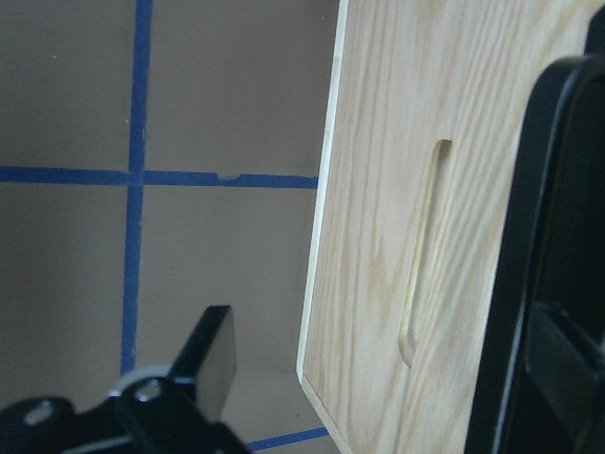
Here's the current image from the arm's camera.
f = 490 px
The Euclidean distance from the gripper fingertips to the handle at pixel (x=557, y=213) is 64 mm.
